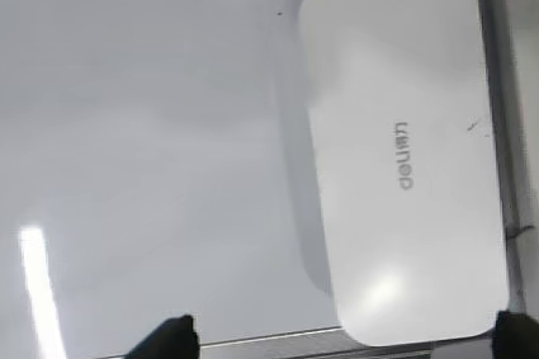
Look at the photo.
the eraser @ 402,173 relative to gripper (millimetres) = right by 22; up by 3; forward by 96
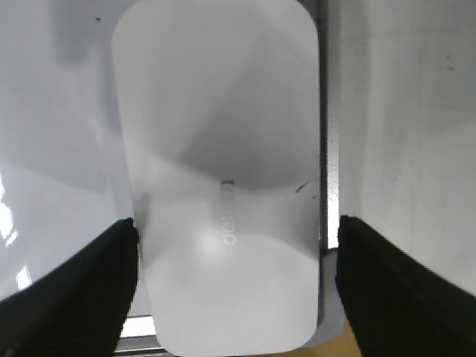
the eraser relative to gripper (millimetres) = left by 5; up by 25; forward by 2
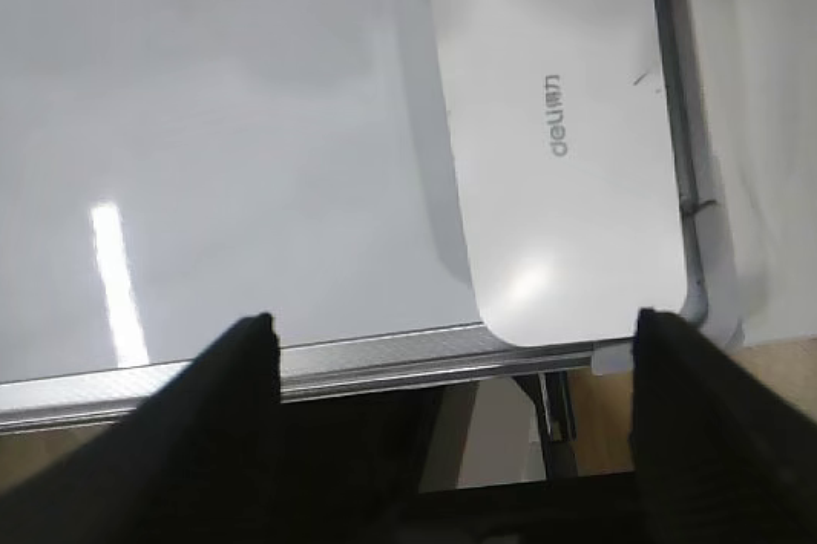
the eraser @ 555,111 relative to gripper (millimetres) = right by 30; up by 11; forward by 98
